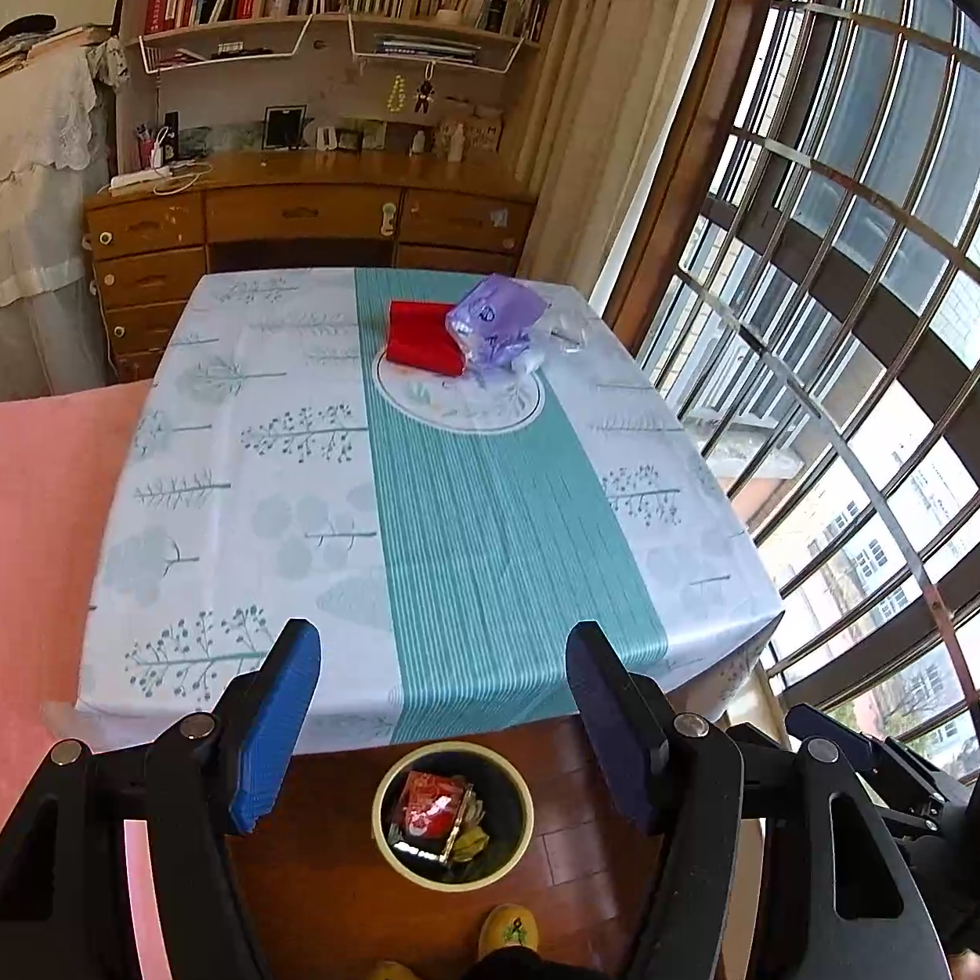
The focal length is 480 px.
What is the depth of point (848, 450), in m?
0.569
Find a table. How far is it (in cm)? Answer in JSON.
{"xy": [265, 524], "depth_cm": 41.5}
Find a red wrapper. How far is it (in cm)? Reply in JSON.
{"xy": [430, 804], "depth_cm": 70.8}
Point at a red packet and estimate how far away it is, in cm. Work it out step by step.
Pixel: (421, 348)
Endpoints: (387, 334), (455, 340)
Apparent size = √((455 - 387)² + (340 - 334)²) = 68 px
True size ≈ 8.8 cm
Depth = focal length × true size / apparent size = 480 × 8.8 / 68 = 62.1 cm
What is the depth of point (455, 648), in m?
0.376
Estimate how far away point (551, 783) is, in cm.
87.3
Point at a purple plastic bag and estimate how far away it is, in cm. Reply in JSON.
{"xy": [491, 327], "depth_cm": 60.2}
